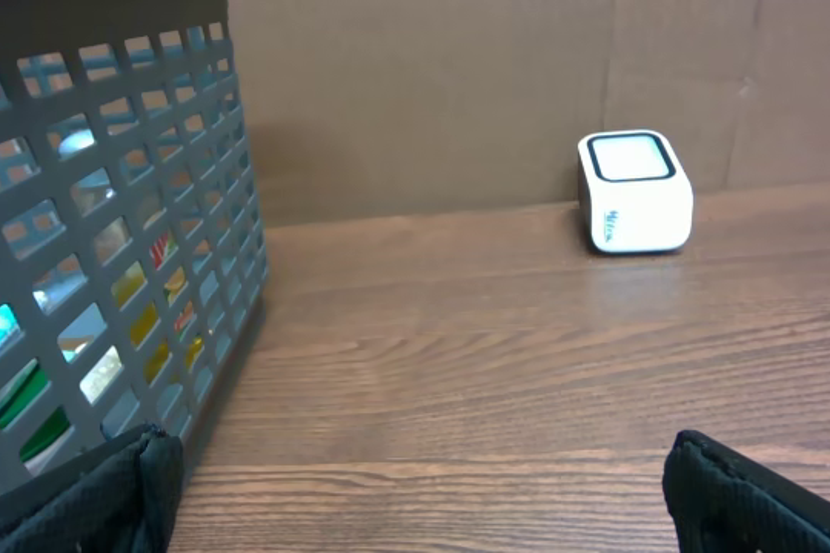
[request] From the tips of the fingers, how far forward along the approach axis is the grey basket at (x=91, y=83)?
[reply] 14.7 centimeters
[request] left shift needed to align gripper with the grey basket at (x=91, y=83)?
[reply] Yes
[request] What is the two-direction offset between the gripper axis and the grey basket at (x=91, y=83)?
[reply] Left by 13.3 centimeters and up by 5.4 centimeters
